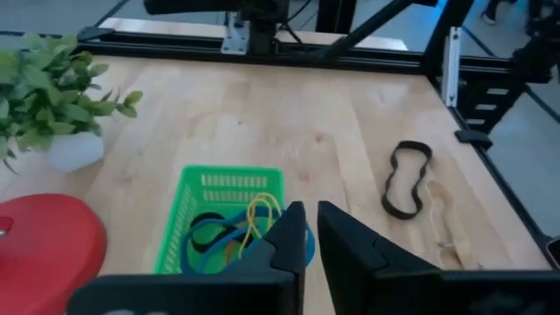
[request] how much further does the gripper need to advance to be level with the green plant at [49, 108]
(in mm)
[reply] roughly 181 mm
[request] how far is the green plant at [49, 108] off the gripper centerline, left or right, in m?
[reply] 0.241 m to the left
